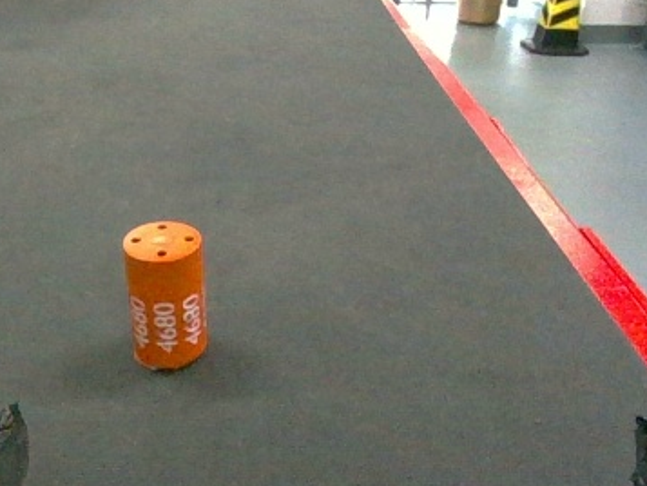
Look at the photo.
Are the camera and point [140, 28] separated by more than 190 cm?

no

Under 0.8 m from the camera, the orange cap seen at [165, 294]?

yes

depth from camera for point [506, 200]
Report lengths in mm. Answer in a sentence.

The range from the camera to point [506, 200] is 657 mm.

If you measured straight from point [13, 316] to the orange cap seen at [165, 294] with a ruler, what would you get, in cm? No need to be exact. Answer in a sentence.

The direct distance between point [13, 316] and the orange cap seen at [165, 294] works out to 14 cm.

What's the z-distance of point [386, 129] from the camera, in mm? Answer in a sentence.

Measured from the camera, point [386, 129] is 803 mm away.

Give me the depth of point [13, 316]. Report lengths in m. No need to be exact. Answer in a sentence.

Relative to the camera, point [13, 316] sits at a depth of 0.46 m.

